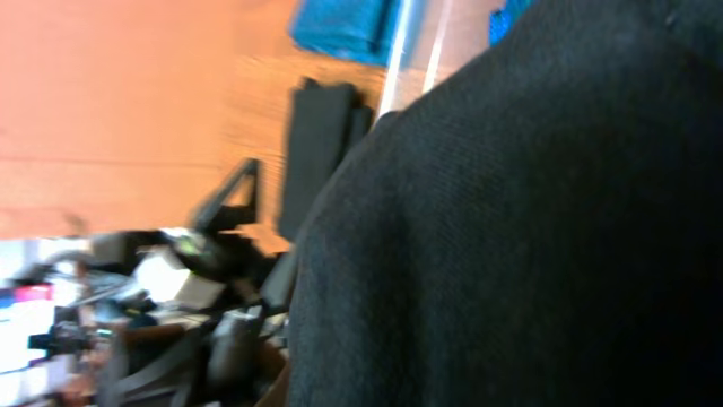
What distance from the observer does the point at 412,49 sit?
44.4 centimetres

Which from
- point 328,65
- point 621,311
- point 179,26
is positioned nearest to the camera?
point 621,311

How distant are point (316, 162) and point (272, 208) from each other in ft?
0.65

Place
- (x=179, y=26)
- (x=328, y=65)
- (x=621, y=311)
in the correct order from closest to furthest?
(x=621, y=311), (x=328, y=65), (x=179, y=26)

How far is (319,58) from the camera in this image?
58.4 cm

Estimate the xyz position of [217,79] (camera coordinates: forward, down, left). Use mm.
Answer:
(823, -276, 317)

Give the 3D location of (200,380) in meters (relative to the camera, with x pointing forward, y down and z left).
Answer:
(0.321, 0.157, 0.139)

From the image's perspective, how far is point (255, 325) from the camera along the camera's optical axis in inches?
12.58

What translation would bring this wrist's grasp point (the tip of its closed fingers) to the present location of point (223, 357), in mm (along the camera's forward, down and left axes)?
(227, 103, 119)

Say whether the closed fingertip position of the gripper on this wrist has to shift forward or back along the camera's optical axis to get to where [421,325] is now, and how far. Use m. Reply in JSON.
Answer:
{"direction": "back", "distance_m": 0.038}

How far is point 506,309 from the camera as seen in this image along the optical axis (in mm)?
54

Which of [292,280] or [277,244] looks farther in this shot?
[277,244]

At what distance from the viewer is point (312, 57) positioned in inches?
23.60

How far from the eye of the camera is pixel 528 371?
0.05 metres

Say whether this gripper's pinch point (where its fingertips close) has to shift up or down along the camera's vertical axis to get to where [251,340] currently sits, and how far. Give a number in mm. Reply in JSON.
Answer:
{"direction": "down", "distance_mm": 90}

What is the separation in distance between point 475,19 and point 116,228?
0.78 m

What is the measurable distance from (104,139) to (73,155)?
59 millimetres

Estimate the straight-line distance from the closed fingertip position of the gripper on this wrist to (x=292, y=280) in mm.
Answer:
191

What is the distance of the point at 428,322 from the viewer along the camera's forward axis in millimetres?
57

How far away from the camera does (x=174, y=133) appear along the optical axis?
2.606 ft

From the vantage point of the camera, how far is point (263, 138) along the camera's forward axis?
2.326 ft

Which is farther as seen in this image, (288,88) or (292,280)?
(288,88)

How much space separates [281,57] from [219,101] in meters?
0.25

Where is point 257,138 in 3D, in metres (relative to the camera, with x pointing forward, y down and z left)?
(0.728, -0.126, 0.201)

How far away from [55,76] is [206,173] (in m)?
0.32

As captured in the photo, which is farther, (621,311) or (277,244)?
(277,244)

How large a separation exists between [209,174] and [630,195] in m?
0.91
